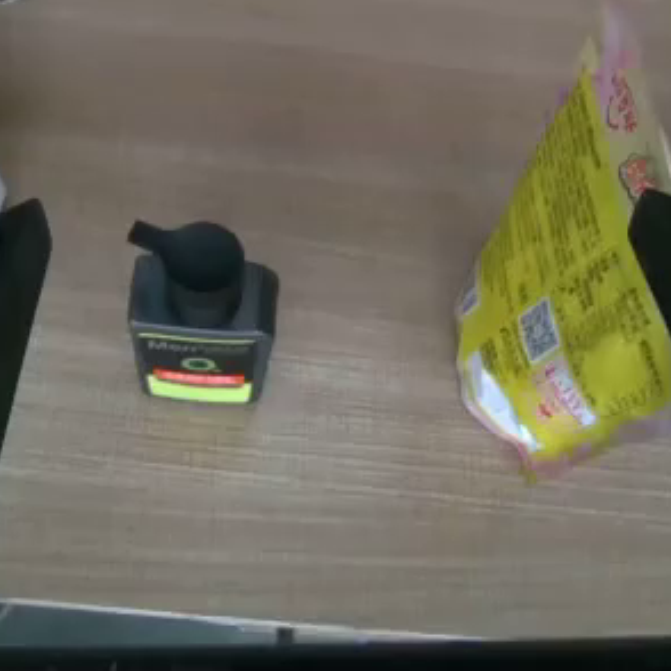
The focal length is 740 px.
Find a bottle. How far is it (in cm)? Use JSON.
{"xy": [201, 295], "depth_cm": 28.4}
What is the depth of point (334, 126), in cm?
48.3
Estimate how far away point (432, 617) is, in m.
0.364
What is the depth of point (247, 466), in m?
0.387
